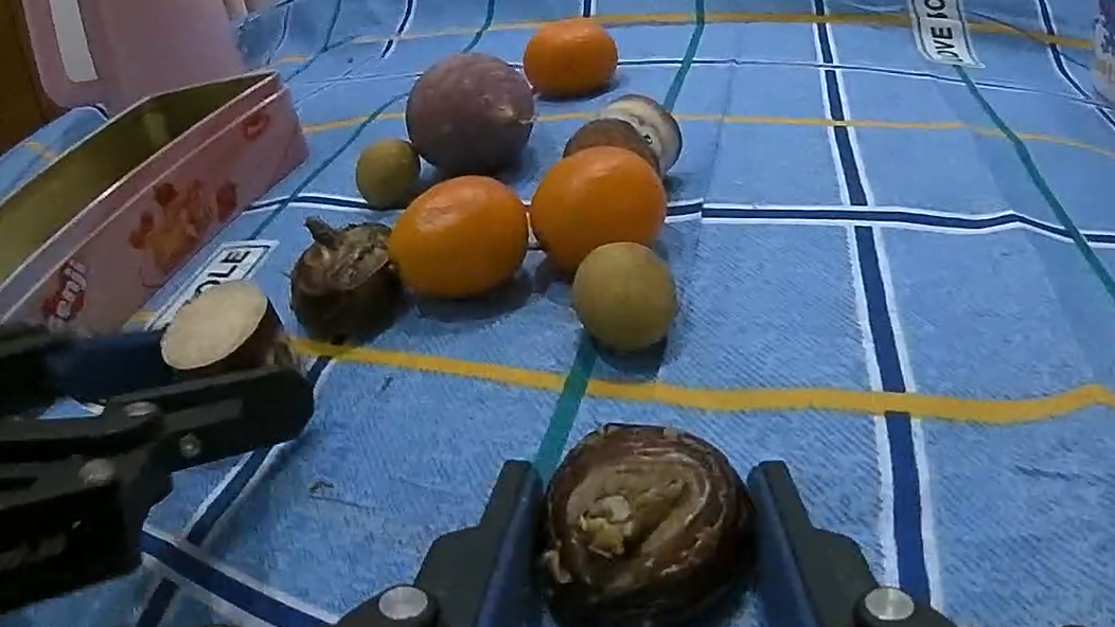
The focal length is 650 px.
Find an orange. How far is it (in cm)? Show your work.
Pixel: (458, 238)
Edges: (400, 275), (521, 201)
Size in pixels = √((521 − 400)² + (275 − 201)²) = 142 px
Actual size ≈ 4.0 cm
Depth = focal length × actual size / size in pixels = 650 × 4.0 / 142 = 18.3 cm
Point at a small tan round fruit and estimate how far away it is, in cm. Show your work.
Pixel: (622, 286)
Edges: (625, 242), (625, 350)
Size in pixels = 350 − 242 = 108 px
Actual size ≈ 2.7 cm
Depth = focal length × actual size / size in pixels = 650 × 2.7 / 108 = 16.3 cm
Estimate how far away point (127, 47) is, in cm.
38.4
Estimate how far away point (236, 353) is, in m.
0.137
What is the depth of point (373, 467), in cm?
13.9
